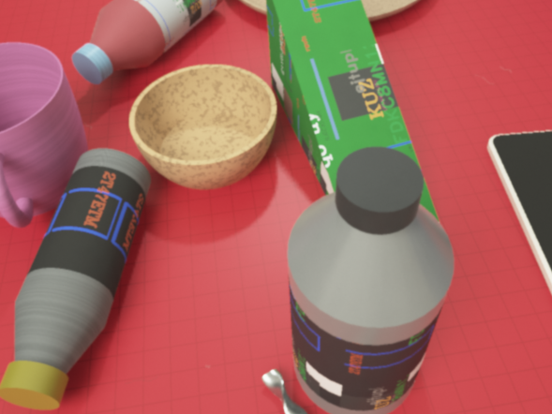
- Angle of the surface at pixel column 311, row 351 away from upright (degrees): 0
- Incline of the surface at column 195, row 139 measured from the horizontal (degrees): 0
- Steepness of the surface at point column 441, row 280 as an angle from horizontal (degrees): 56
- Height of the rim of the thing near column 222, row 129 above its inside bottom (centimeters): 3.7
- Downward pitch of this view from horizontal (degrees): 52
